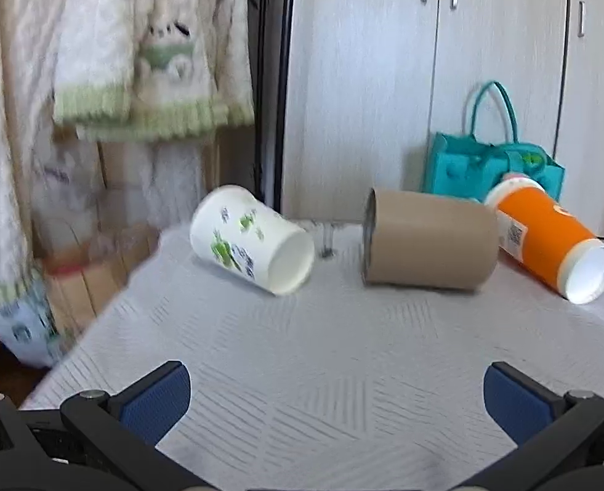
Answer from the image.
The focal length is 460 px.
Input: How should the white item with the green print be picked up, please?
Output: Please grip it gently around its sides, since it looks light and could be crushed if squeezed hard.
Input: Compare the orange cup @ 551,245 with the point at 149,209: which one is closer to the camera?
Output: the orange cup @ 551,245
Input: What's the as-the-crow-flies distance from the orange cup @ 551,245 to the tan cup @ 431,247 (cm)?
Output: 12.2 centimetres
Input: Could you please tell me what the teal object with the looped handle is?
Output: It looks like a small teal handbag.
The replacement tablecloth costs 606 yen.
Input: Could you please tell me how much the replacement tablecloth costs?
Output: The replacement tablecloth costs 606 yen.
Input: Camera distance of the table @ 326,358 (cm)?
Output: 27.1 centimetres
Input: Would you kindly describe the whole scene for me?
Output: Several objects are resting on a surface covered with a pale, textured cloth, and some of them are lying on their sides. Behind them are light-coloured cupboard doors, with fluffy cream garments hanging on the left. Two gripper fingers with blue pads reach in from the bottom corners.
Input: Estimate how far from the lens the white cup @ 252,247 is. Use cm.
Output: 33.1 centimetres
